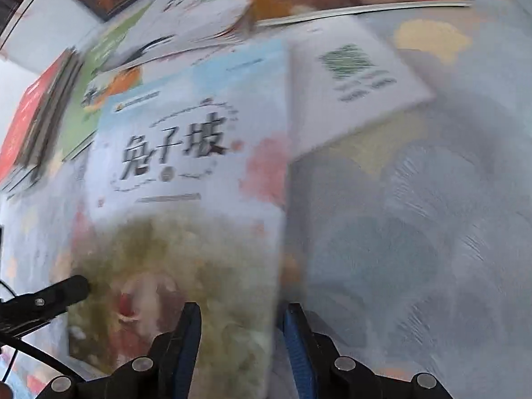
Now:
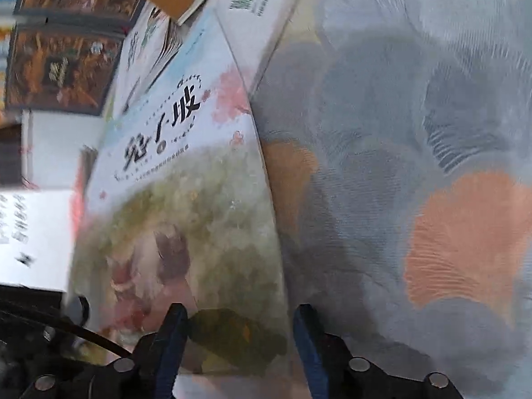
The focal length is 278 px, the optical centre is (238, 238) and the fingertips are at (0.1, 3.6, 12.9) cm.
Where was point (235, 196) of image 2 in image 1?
[243, 291]
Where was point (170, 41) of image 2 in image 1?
[232, 32]
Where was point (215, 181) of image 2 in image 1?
[225, 262]
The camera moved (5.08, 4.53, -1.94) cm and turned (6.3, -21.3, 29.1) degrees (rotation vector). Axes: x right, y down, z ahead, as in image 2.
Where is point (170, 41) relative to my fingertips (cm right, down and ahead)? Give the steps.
Match in image 1: (232, 32)
Lens distortion: large, but it mostly cancels out here
With the camera's turn undone = (232, 32) rotated by (-6.3, 21.3, -29.1) degrees = (243, 78)
Shift in x = 243 - 170 = 73 px
Pixels from centre = 243 - 238 = 5 px
Depth = (focal length * move right - pixels from centre * move ahead) / shift = (278 * 5.08 - 5 * (-1.94)) / 73 = (1412.24 - (-9.7)) / 73 = 1421.94 / 73 = 19.5 cm
Right of the camera ~ -6.0 cm
Down from the camera ~ -17.4 cm
From the fingertips = (right, down, depth) - fingertips = (-6.0, -17.4, 19.5) - (0.1, 3.6, 12.9) = (-6.1, -21.0, 6.6) cm
Would closing now pinch that exact spot? no
